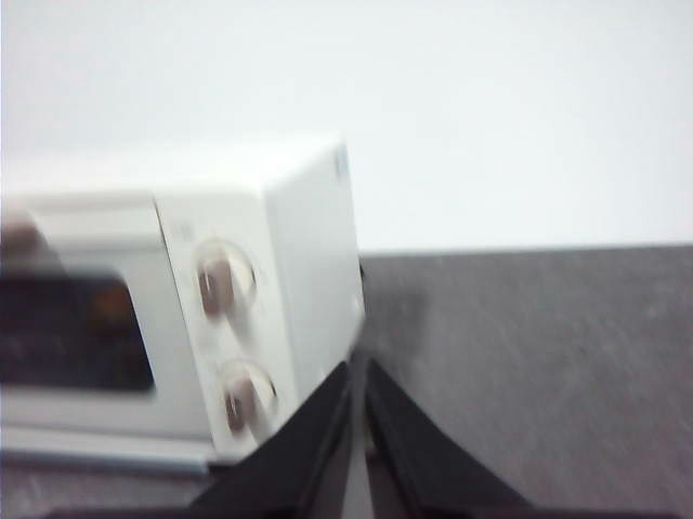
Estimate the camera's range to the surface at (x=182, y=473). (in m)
About 0.350 m from the camera.
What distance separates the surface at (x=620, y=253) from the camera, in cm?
Its depth is about 67.1 cm.
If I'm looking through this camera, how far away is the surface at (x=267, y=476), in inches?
About 2.9 in.
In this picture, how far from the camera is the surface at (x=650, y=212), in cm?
Roughly 65.9 cm.
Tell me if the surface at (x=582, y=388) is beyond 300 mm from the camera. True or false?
True
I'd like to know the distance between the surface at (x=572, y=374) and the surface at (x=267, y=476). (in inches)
Roughly 15.8 in in a straight line.
